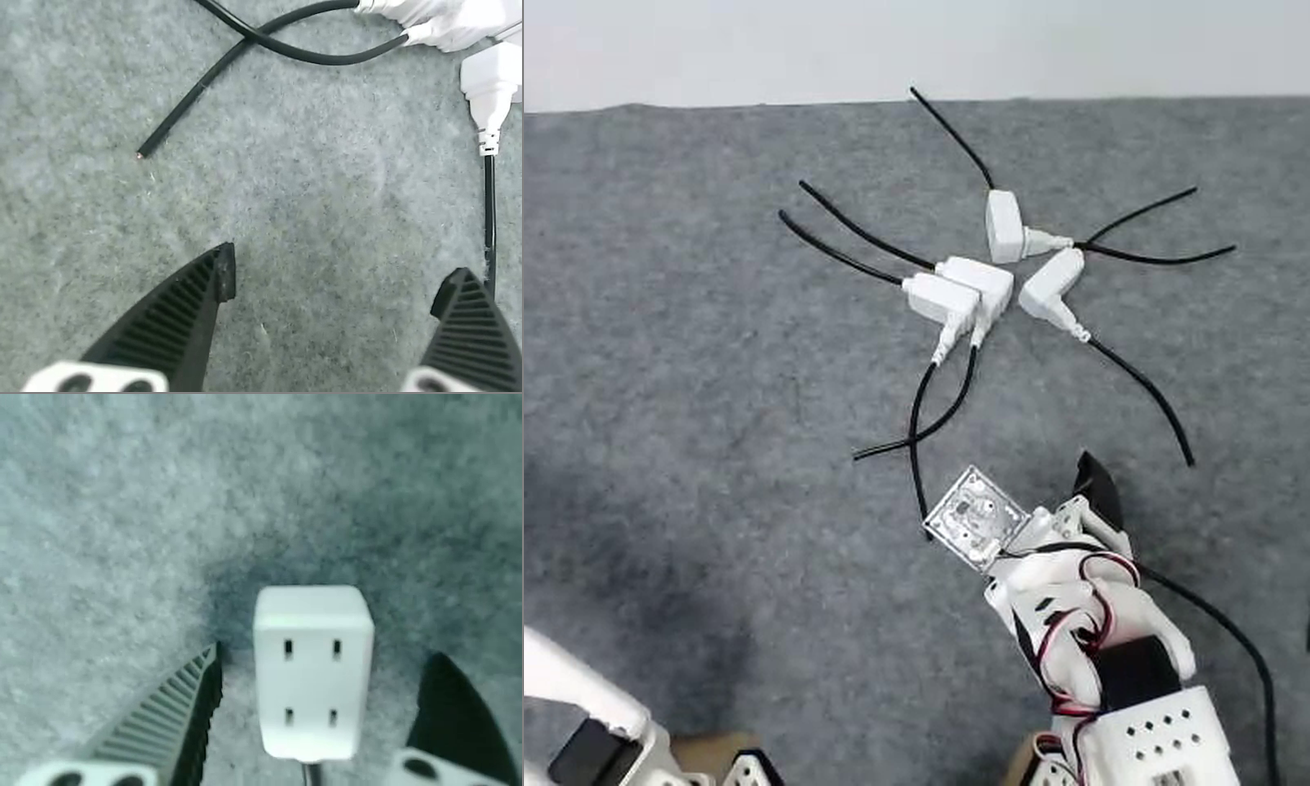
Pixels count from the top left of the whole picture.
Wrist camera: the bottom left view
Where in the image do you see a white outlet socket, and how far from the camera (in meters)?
(313,672), 0.097 meters

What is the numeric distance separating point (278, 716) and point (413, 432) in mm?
85

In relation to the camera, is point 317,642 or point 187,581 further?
point 187,581

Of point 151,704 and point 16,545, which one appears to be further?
point 16,545

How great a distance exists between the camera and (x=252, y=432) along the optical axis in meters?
0.102

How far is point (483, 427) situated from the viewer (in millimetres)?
96

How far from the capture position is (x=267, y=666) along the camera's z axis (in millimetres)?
97

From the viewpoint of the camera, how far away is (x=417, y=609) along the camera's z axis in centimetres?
11.1

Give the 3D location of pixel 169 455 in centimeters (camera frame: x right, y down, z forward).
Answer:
(-2.6, -3.9, 10.6)

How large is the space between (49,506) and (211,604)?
5.8 centimetres

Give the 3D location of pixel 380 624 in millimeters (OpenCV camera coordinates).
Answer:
(38, 10, 114)

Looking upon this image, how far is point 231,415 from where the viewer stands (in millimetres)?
102

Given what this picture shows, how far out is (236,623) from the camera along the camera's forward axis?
4.68 inches

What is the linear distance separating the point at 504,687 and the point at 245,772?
0.300 ft

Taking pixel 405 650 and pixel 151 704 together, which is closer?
pixel 151 704

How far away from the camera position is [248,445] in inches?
4.07

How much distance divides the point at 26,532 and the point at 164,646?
5.7cm

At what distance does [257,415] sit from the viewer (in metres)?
0.101
